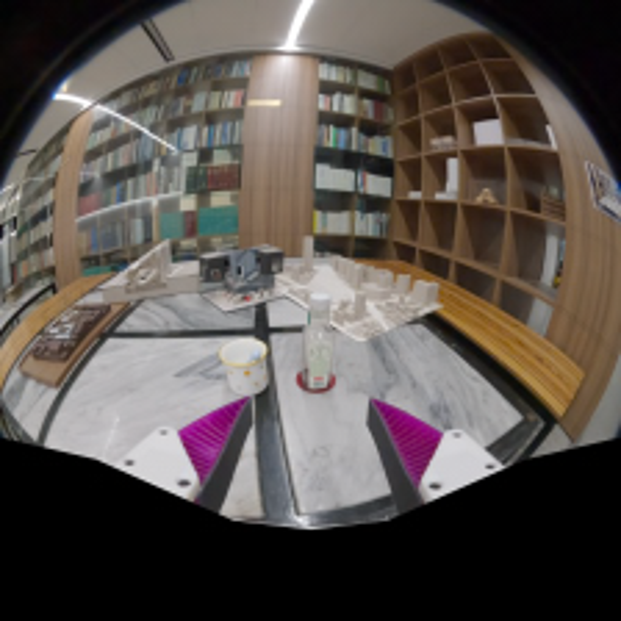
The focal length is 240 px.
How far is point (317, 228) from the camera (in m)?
2.48
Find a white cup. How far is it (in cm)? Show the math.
Position in the image: (245, 359)
Endpoints: (225, 367), (264, 367)
Span in pixels = 264 - 225 = 39 px
True span: about 7.6 cm
Distance from the camera = focal length * true span / span in pixels = 240 * 7.6 / 39 = 46.8 cm
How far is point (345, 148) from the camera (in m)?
2.18
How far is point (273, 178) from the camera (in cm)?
217.7
